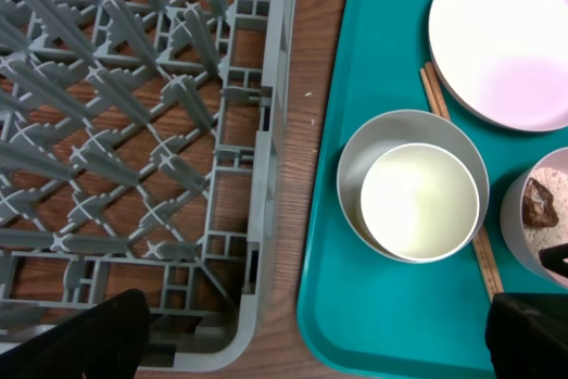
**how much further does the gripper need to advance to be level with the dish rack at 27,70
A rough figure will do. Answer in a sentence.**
Along the tool axis, the dish rack at 27,70 sits beyond the tool tip by 0.16 metres.

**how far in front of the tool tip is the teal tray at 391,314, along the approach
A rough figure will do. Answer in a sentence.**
Counting only the direction the gripper points, the teal tray is ahead of the jaw tips by 0.15 metres.

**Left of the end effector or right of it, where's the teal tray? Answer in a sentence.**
Relative to the end effector, the teal tray falls on the right.

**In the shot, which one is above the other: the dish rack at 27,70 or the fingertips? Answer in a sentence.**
The dish rack at 27,70 appears above the fingertips in the shot.

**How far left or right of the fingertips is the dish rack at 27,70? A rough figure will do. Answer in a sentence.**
In the left-right direction, the dish rack at 27,70 is displaced from the claw by 0.18 metres to the left.

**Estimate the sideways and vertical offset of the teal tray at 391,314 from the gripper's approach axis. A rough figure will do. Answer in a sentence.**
It's 0.06 metres to the right and 0.16 metres down in the gripper's frame.

